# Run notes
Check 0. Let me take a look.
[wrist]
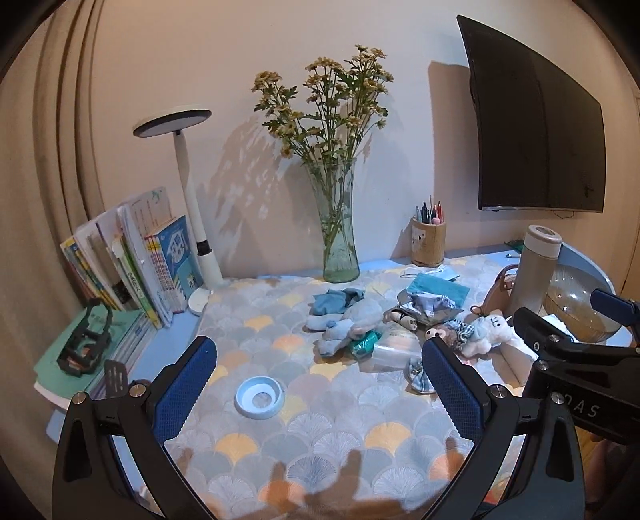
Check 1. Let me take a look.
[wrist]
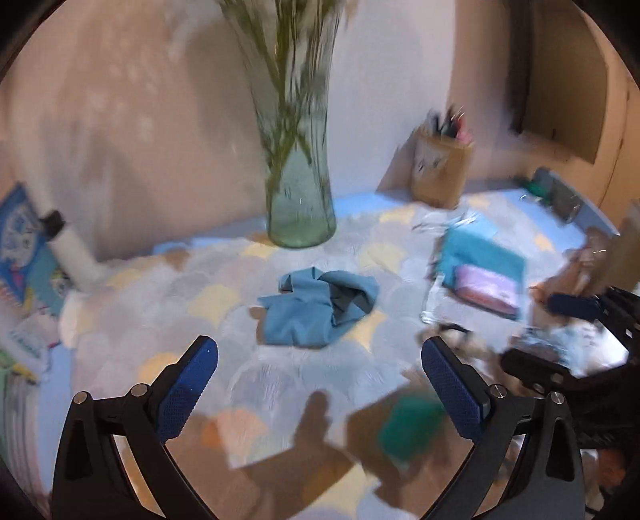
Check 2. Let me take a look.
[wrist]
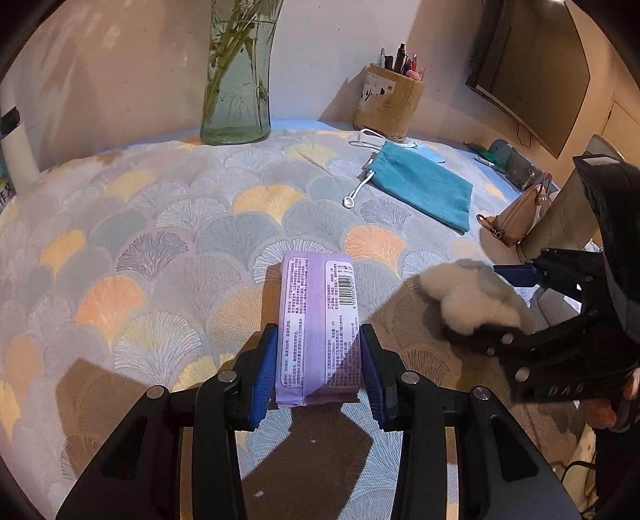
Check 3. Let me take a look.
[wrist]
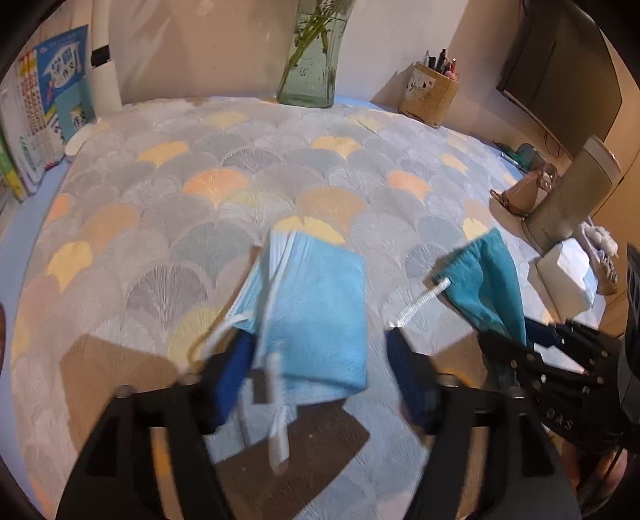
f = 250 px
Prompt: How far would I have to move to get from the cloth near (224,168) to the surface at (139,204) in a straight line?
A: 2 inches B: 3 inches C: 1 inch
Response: B

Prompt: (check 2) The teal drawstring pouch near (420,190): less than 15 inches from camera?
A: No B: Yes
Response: B

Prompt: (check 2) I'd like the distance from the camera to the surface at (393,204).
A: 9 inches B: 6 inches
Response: A

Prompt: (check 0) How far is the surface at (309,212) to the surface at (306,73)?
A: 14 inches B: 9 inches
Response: A

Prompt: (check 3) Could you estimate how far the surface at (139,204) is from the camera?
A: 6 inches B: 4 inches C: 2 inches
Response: A

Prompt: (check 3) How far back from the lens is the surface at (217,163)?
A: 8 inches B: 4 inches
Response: A

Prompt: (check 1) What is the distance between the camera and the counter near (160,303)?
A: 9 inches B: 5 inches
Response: A

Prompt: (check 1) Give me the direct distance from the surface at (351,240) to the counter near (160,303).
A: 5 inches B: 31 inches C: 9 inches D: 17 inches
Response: C

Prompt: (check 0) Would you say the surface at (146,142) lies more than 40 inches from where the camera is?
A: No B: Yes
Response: A

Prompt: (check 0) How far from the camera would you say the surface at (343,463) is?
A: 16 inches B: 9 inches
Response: B

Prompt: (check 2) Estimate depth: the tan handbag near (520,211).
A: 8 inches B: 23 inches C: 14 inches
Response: A

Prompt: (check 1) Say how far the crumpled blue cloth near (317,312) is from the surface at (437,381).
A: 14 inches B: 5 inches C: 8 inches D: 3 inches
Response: B

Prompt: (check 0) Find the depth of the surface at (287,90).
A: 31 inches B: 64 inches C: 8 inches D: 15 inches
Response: D

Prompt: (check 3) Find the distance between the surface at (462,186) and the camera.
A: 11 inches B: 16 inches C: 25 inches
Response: A

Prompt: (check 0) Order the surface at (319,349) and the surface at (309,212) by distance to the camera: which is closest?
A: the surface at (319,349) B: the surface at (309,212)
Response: A

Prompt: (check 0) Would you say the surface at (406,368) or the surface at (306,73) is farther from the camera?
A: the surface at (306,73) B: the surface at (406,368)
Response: A

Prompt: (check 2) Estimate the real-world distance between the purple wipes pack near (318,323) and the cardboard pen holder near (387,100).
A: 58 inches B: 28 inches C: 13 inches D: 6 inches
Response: C

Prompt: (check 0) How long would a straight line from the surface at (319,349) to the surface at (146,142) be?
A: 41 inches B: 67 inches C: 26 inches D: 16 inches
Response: C

